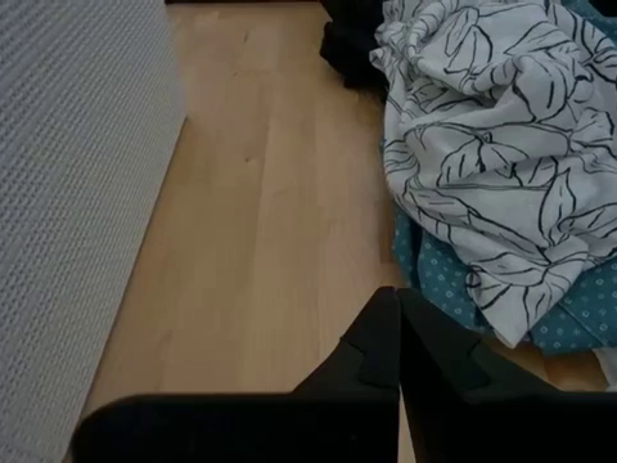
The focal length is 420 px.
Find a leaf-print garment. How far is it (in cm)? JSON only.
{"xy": [528, 161], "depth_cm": 22.3}
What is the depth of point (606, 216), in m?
0.218
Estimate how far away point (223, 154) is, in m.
0.313
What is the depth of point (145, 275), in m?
0.243
